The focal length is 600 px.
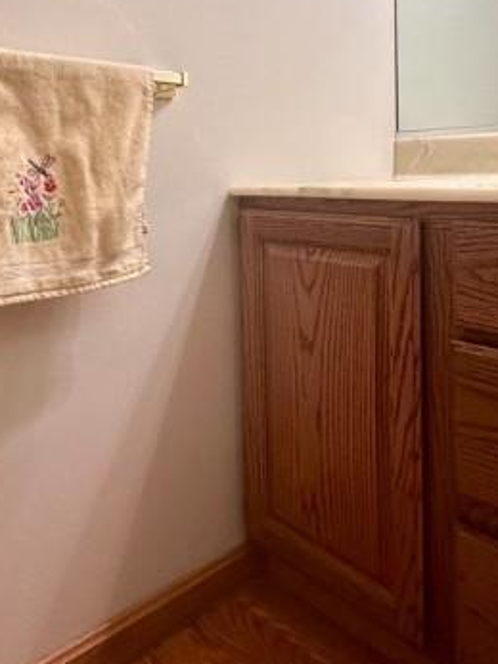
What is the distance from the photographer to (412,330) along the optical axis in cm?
87

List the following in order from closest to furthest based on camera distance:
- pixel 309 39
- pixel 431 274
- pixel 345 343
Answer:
pixel 431 274, pixel 345 343, pixel 309 39

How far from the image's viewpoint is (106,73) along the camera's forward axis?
868 millimetres

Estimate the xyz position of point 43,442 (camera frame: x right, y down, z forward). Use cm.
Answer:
(-32, 15, 103)

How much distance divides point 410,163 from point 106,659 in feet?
3.81

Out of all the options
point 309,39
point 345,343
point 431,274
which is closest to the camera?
point 431,274

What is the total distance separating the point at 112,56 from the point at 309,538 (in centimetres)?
90

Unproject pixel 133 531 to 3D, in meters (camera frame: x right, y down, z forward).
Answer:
(-0.19, 0.32, 1.18)

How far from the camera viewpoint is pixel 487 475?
0.83 metres

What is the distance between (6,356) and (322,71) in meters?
0.84

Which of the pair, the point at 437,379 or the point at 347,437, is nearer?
the point at 437,379

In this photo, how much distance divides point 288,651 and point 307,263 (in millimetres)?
672

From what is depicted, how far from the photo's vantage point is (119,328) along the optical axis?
1.07 metres

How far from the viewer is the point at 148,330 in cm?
111

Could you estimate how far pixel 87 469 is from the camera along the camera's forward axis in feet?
3.59

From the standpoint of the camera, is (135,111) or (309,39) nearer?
(135,111)

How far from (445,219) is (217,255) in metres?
0.50

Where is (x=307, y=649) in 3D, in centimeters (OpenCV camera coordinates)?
(11, 52, 120)

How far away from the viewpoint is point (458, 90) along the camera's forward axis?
1362 mm

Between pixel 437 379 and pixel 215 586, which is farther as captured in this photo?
pixel 215 586

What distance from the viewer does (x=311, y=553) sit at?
1176 mm

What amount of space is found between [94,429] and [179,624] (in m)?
0.42

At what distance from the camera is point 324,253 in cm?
99
